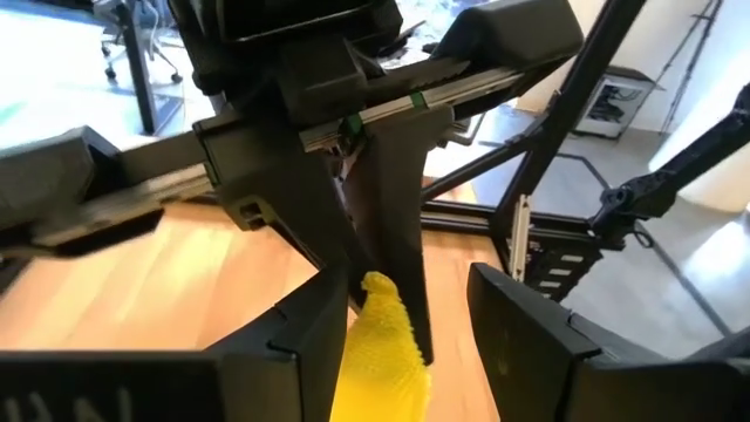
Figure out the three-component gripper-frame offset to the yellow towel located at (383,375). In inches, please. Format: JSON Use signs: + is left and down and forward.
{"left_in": 0.3, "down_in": 1.0, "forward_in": -0.4}

